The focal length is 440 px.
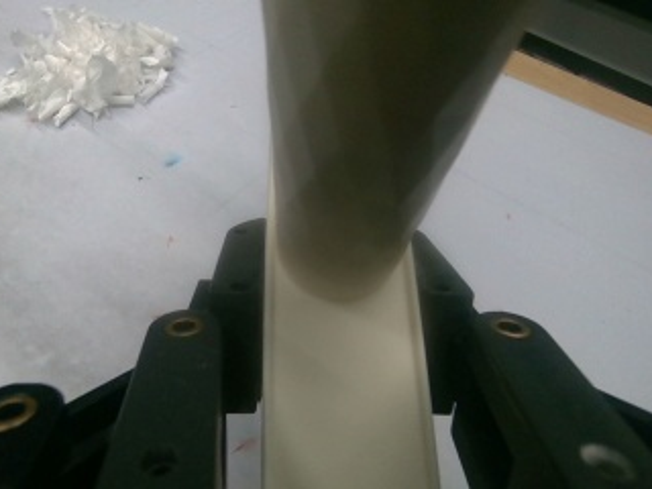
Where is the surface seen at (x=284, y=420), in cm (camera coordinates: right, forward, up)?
(-0.7, 7.0, -2.8)

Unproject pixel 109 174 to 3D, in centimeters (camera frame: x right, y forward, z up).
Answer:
(-12.6, 24.5, 4.1)

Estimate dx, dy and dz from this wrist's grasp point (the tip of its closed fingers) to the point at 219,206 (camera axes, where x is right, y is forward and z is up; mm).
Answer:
(-59, 132, 30)

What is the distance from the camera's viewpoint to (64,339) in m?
0.18

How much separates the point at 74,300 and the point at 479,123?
29.9cm

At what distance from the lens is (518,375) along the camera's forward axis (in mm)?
65

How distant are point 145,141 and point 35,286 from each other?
113mm

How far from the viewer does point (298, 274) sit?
8.5 cm

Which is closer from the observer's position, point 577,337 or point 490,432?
point 490,432

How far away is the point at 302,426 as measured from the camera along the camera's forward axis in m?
0.07

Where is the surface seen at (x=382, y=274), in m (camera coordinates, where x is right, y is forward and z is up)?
(0.010, 0.085, -0.006)

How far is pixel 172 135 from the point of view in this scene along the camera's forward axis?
274 mm

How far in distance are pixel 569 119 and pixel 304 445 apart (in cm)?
38.1

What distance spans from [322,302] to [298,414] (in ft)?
0.07

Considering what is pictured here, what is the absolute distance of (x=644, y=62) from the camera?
54.07 inches

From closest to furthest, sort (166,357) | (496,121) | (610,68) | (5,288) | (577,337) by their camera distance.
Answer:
(166,357), (5,288), (577,337), (496,121), (610,68)

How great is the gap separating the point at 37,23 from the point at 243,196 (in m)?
0.24

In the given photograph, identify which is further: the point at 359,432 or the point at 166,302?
the point at 166,302

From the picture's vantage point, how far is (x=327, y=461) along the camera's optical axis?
0.07m

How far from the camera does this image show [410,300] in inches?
3.31

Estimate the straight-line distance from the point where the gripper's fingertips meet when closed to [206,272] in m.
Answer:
0.12

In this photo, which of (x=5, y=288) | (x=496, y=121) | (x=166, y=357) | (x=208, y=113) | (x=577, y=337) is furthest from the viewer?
(x=496, y=121)

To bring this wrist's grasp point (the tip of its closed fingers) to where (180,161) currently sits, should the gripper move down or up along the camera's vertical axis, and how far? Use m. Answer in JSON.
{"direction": "up", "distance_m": 0.058}

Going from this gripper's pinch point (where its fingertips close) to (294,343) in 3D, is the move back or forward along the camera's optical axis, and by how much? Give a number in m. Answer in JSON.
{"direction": "back", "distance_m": 0.035}

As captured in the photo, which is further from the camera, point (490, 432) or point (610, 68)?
point (610, 68)

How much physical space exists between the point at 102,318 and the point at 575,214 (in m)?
0.28

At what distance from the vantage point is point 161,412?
5.5 cm
